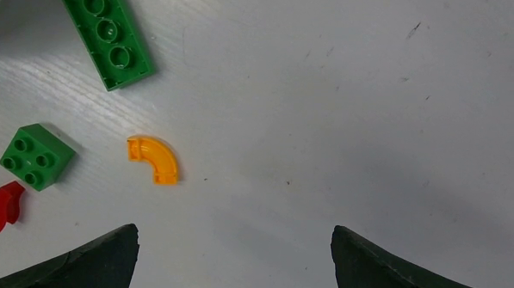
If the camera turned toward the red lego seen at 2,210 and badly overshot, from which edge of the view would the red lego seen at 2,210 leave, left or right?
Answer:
Right
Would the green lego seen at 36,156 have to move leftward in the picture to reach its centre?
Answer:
No
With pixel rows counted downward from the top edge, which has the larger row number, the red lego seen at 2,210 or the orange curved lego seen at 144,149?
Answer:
The red lego
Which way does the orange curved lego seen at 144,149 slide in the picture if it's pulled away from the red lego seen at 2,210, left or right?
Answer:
Right
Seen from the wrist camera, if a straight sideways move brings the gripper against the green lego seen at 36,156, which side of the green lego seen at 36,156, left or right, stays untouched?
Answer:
Left
